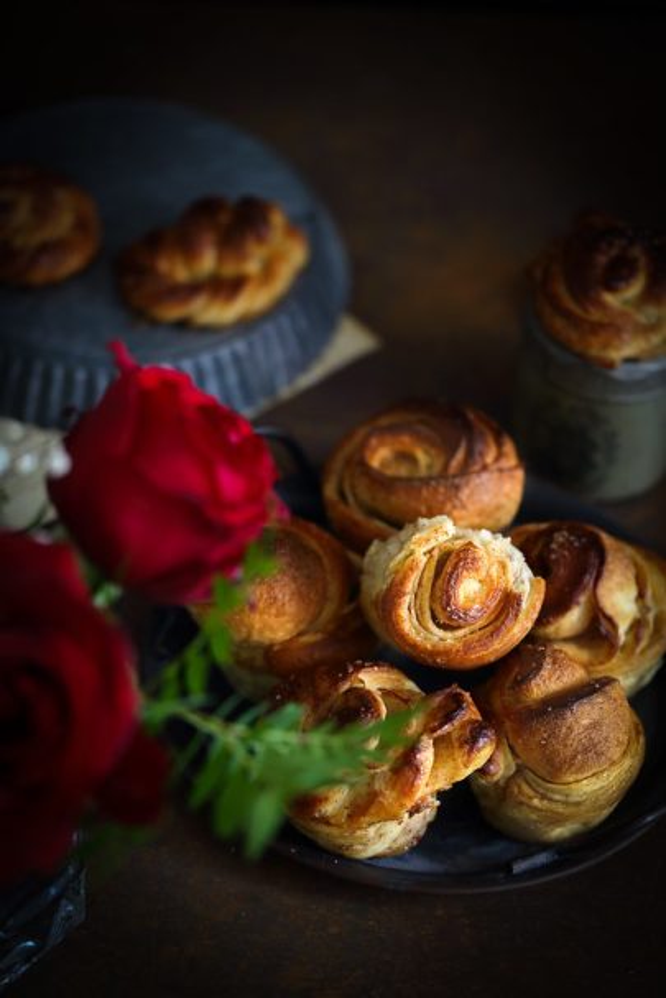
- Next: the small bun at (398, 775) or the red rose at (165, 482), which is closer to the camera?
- Of the small bun at (398, 775) and the red rose at (165, 482), the shallower in depth is the red rose.
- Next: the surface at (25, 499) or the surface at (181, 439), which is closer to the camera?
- Of the surface at (25, 499) and the surface at (181, 439), the shallower in depth is the surface at (181, 439).
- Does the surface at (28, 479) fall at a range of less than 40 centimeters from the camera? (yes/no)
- no
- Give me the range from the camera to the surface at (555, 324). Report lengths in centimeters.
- The range from the camera to the surface at (555, 324) is 90.2 centimeters.
